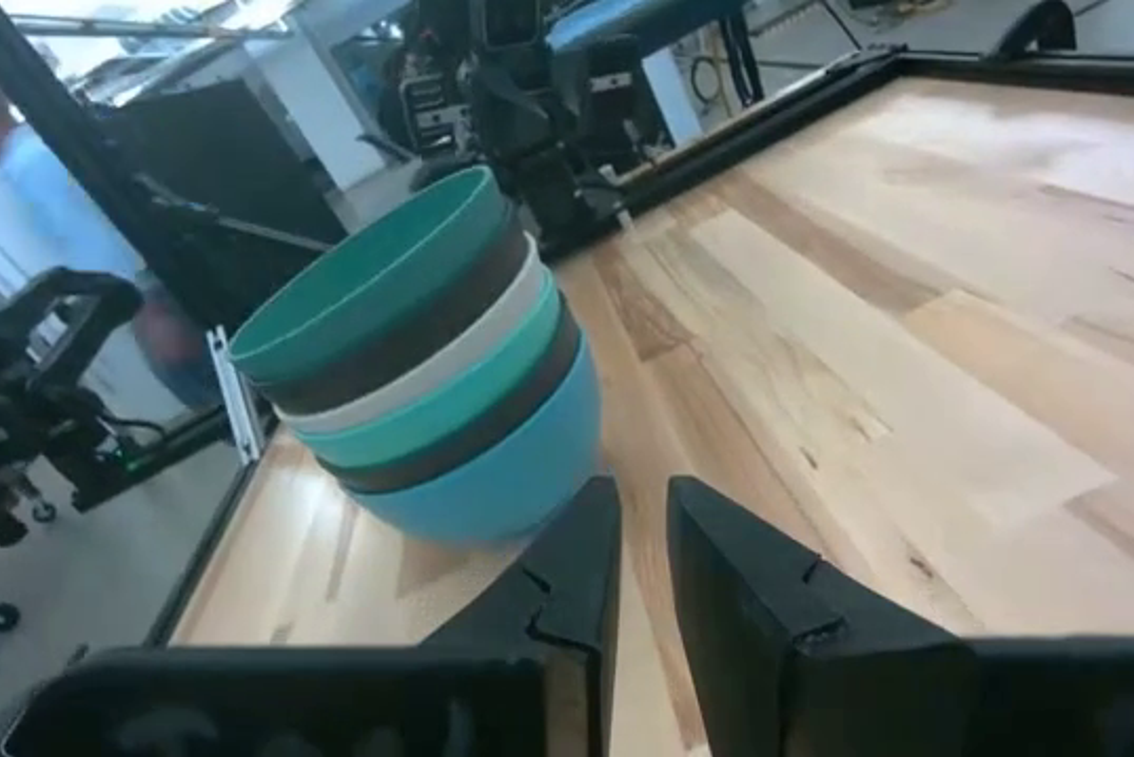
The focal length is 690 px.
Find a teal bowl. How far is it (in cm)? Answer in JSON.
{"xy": [308, 340], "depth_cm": 26.4}
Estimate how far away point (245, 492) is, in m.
0.597
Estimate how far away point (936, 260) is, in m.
0.394
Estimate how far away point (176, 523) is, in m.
0.614
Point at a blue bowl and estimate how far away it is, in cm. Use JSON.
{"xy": [496, 496], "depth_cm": 31.0}
